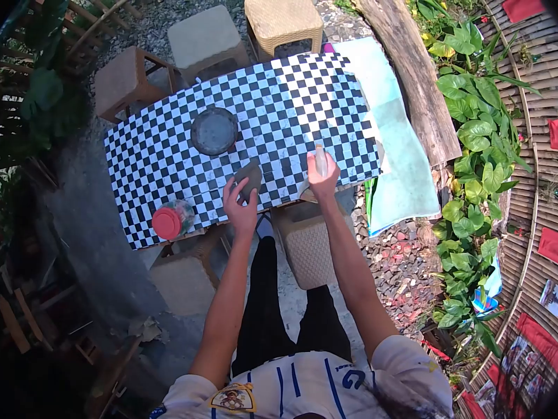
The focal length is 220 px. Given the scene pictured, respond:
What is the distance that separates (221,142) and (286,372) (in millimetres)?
646

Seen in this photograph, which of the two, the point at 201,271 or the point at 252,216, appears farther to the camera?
the point at 201,271

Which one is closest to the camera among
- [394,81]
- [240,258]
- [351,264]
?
[351,264]

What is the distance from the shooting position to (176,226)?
0.672 m

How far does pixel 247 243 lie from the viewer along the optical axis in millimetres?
510

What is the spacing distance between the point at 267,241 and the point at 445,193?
1.163m

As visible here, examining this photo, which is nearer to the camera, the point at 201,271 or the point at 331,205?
the point at 331,205

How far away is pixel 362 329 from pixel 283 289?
109.8cm

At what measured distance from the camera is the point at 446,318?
1.170 m

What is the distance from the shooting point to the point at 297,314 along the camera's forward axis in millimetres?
1393

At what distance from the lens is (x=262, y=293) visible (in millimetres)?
828

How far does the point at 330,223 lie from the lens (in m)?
0.506

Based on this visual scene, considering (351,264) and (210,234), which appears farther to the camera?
(210,234)

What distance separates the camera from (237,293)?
17.48 inches

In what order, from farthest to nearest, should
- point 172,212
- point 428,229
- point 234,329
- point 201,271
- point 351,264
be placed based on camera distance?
point 428,229, point 201,271, point 172,212, point 351,264, point 234,329

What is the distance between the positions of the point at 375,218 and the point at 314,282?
59.8 centimetres

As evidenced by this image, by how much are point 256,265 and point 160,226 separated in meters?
0.492

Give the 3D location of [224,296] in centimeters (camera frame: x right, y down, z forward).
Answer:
(-11.6, 18.7, 42.2)

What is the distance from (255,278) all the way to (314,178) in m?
0.576

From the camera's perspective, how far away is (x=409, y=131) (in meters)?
0.952

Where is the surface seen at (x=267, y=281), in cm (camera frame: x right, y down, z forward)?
(-5.0, 32.0, 92.4)

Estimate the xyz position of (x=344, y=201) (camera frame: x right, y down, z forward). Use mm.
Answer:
(409, -47, 1296)

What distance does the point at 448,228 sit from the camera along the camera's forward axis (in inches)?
40.58
